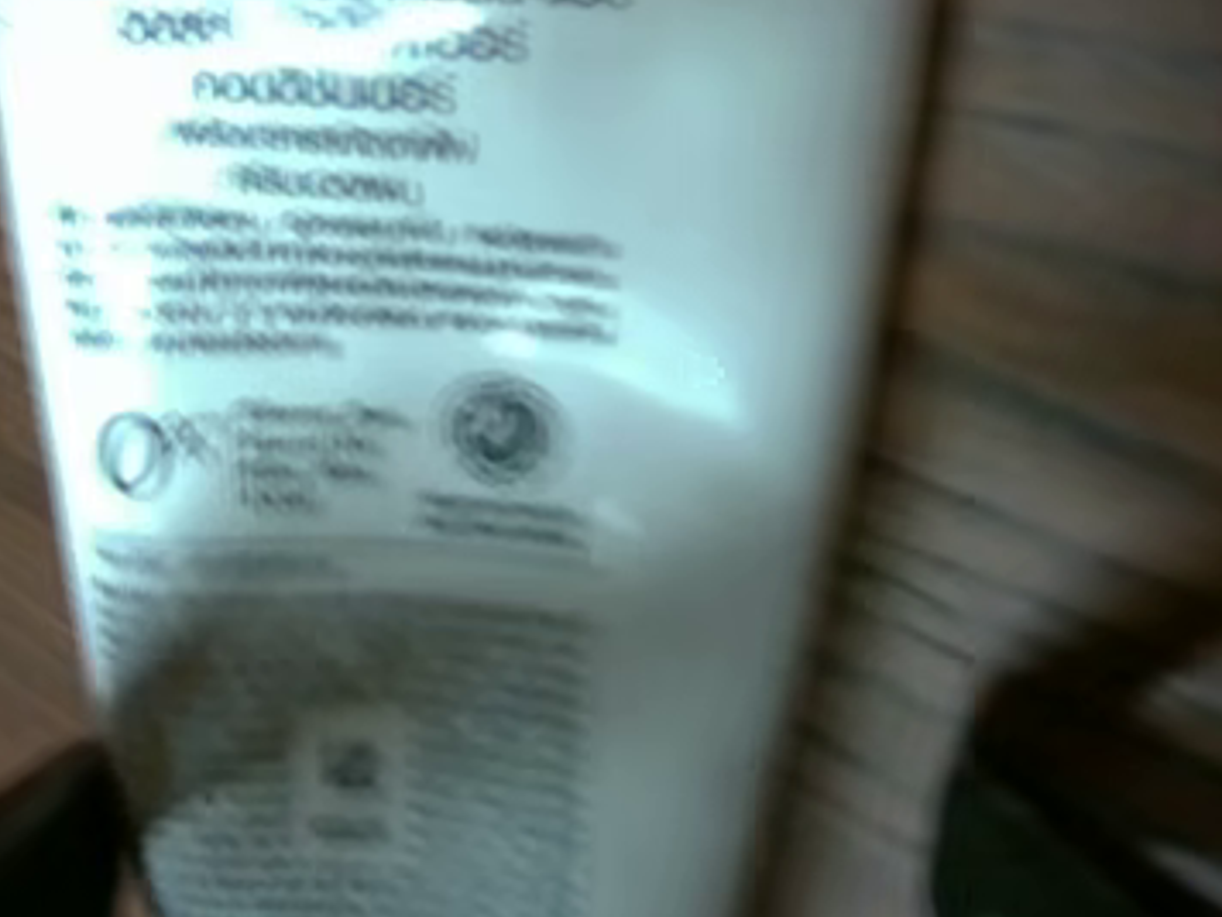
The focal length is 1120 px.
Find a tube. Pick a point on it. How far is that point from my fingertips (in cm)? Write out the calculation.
Where the fingertips would meet: pixel (522, 802), depth ~ 9.5 cm
Tube: pixel (447, 42), depth ~ 6.7 cm
Forward = object depth - fingertip depth = 6.7 - 9.5 = -2.8 cm
Right of the fingertips ~ -0.4 cm
Down from the fingertips ~ -5.6 cm
Total distance = sqrt(forward**2 + right**2 + down**2) = sqrt((-2.8)**2 + (-0.4)**2 + (-5.6)**2) = 6.3 cm
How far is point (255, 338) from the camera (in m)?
0.07
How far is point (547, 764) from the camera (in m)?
0.09
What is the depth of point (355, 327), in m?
0.07
